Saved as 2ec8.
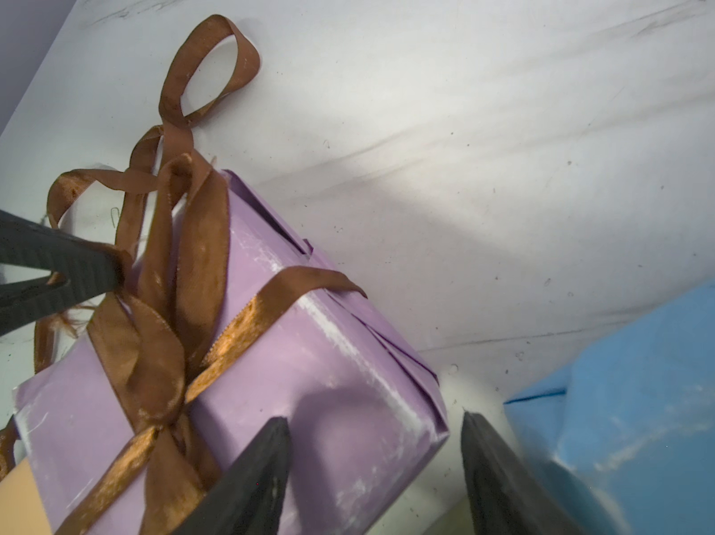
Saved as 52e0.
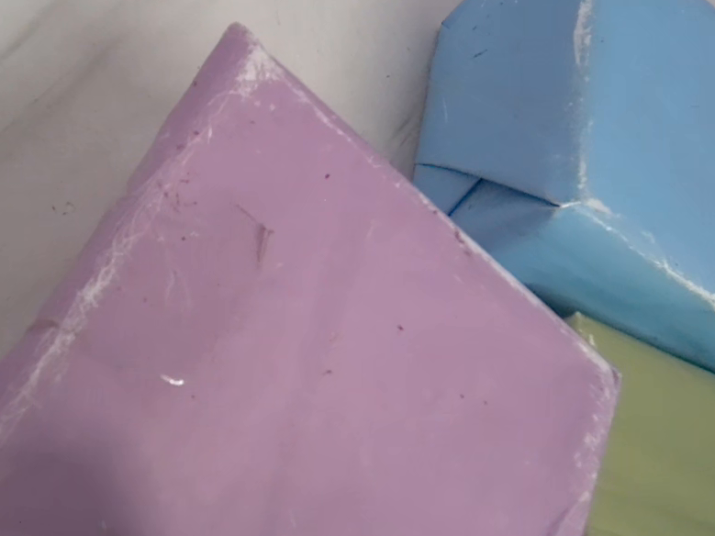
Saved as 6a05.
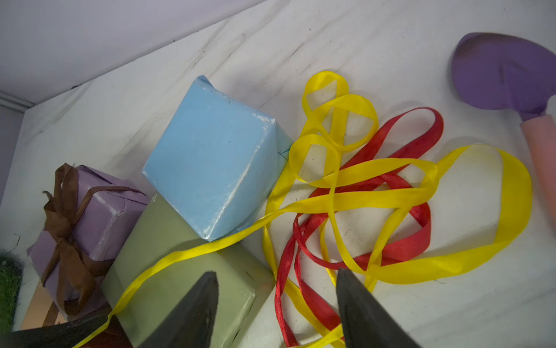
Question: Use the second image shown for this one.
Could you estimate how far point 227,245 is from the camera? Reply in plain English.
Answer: Point 227,245 is at a depth of 12.8 cm.

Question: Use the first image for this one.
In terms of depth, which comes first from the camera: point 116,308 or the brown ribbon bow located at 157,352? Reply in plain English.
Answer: Looking at point 116,308 and the brown ribbon bow located at 157,352, what sits nearer the lens is the brown ribbon bow located at 157,352.

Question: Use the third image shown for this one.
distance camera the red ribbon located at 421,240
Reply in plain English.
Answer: The distance between the lens and the red ribbon located at 421,240 is 18.7 cm.

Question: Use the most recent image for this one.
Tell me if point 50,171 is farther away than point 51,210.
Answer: yes

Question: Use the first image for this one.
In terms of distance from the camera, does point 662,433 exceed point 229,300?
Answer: no

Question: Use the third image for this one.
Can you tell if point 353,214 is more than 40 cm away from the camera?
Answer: no

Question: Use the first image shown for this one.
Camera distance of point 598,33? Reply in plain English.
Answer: Seen from the camera, point 598,33 lies at a depth of 16.6 cm.

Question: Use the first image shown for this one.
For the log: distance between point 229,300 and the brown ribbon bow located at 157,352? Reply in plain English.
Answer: The distance from point 229,300 to the brown ribbon bow located at 157,352 is 2.9 cm.

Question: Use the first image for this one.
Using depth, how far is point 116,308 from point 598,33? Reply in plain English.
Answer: The direct distance between point 116,308 and point 598,33 works out to 28.5 cm.

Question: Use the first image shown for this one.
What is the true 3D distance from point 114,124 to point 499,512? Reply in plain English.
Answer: Point 114,124 and point 499,512 are 40.8 cm apart.

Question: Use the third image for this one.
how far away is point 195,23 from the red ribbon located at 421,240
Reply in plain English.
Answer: Going straight from the red ribbon located at 421,240 to point 195,23 covers 50.6 cm.

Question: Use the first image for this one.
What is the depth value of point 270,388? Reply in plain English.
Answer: The distance between the camera and point 270,388 comes out to 10.3 cm.

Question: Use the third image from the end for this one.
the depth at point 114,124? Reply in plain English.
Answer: Point 114,124 appears at a camera distance of 30.8 cm.

